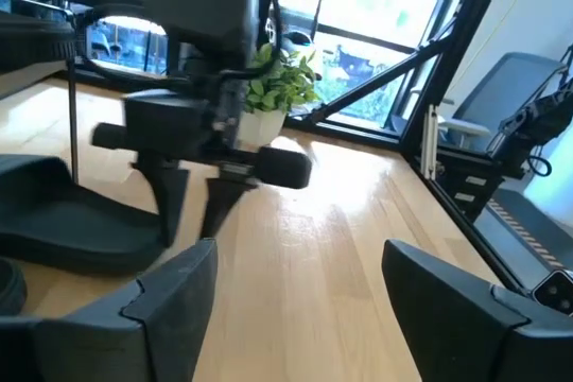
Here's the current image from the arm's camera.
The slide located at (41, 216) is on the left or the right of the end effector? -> left
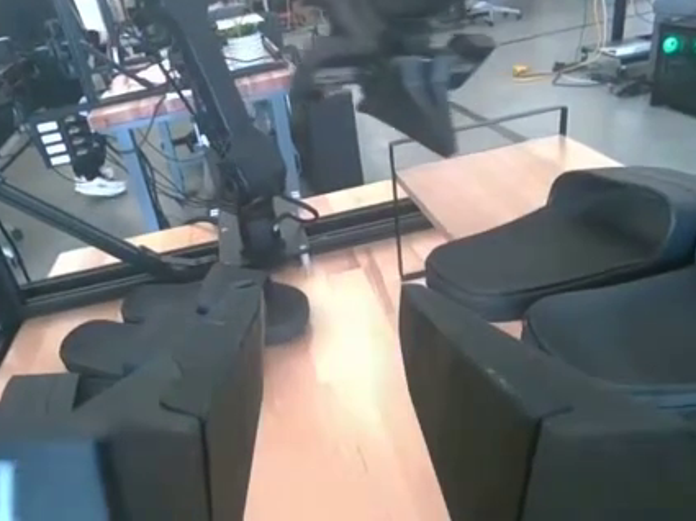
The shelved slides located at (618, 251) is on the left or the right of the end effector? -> right
